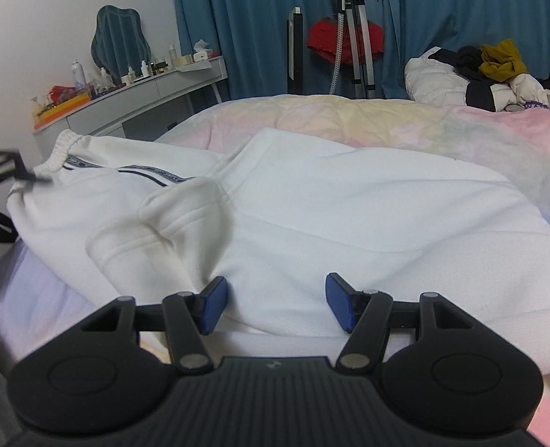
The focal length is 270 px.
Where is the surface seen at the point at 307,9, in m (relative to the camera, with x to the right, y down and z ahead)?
(0.189, -1.250, 1.253)

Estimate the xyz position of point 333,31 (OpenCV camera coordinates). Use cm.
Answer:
(30.6, -100.5, 116.7)

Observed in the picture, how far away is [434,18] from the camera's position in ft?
3.118

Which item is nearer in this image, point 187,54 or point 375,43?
point 375,43

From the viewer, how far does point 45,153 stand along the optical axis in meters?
0.881

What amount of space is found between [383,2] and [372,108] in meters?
1.203

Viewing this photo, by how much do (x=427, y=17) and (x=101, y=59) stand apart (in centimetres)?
197.0

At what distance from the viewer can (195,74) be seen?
146.6 cm

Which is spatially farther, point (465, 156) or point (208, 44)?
point (208, 44)

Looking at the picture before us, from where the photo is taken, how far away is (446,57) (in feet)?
3.158

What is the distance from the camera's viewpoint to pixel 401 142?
36.0 centimetres

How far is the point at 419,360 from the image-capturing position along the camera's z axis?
54mm

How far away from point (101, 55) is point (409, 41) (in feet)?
6.140

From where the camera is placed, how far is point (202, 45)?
1.627 metres

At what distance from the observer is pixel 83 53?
3.939ft

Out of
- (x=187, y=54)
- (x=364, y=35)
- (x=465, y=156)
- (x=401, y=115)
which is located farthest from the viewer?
(x=187, y=54)

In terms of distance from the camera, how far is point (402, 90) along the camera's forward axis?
126.1cm

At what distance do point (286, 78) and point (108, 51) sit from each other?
1229 millimetres

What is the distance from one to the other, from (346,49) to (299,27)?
32.9 cm

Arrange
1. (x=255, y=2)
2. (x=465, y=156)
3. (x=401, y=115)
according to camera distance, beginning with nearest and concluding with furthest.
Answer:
(x=465, y=156) < (x=401, y=115) < (x=255, y=2)

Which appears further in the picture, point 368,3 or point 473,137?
point 368,3

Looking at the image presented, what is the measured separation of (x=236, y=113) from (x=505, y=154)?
48.2 cm

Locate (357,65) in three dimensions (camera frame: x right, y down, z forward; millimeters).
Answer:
(434, -829, 1235)
